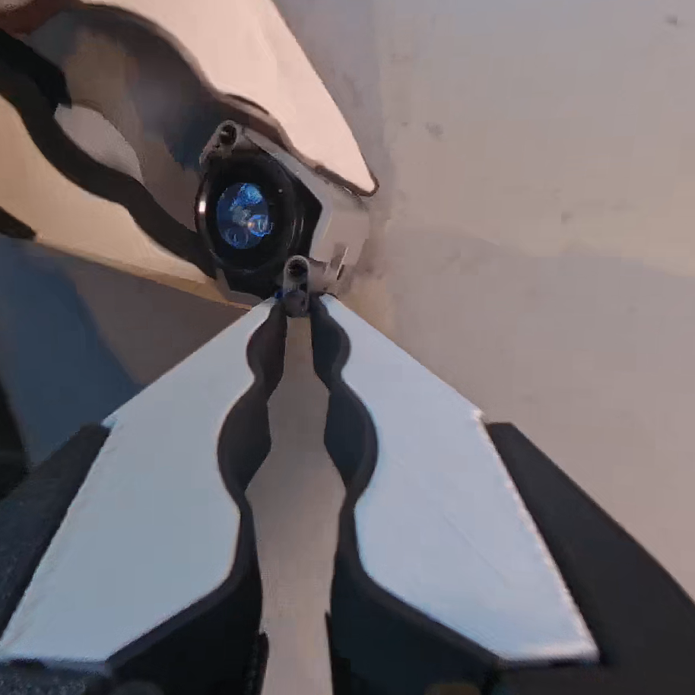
Find the depth of the spot at (171, 425). About 3.6 inches
Find the depth of the spot at (363, 422). About 3.8 inches
Find the depth of the spot at (328, 39). About 6.8 inches
